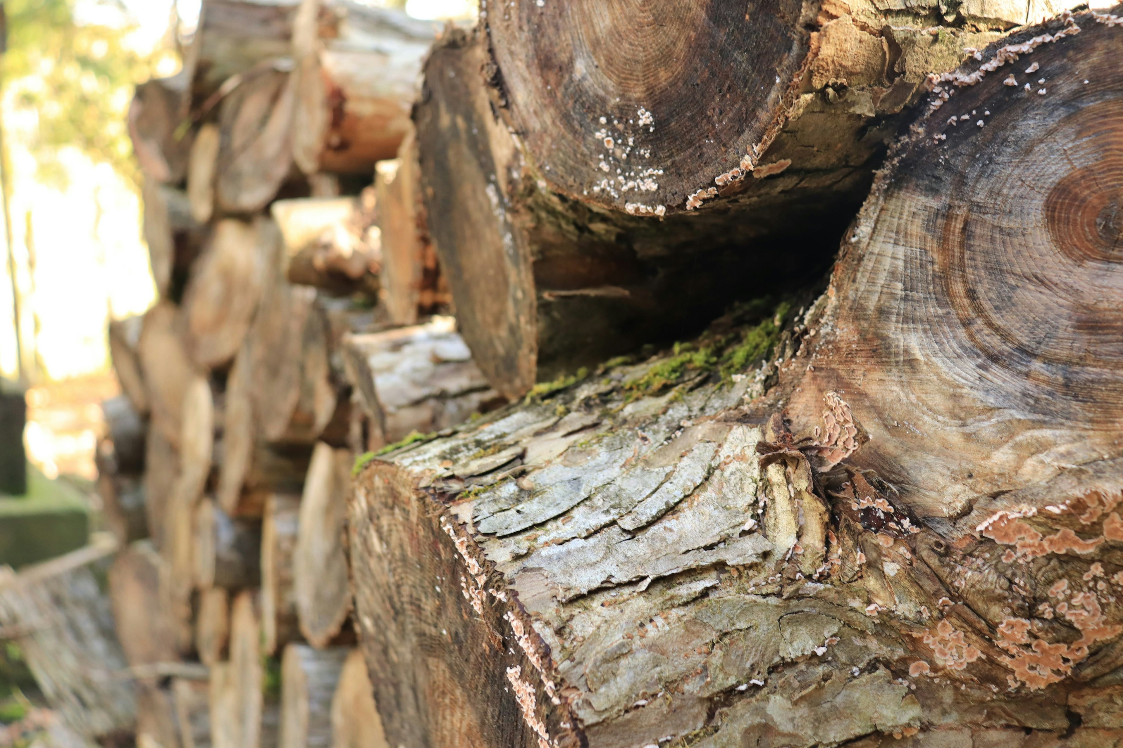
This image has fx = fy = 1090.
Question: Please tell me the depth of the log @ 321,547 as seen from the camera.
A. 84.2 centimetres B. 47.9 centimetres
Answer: A

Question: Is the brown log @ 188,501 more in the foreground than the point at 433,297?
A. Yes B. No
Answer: B

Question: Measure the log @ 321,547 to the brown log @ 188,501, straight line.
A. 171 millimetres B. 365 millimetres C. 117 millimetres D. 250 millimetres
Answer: B

